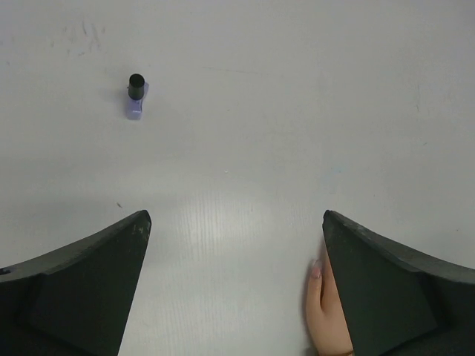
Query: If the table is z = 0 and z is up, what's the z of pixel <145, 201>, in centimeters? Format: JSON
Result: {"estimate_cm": 0.0}
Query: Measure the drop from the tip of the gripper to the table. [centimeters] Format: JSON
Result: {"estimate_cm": 22.1}
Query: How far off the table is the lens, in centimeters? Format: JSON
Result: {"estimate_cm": 36.2}
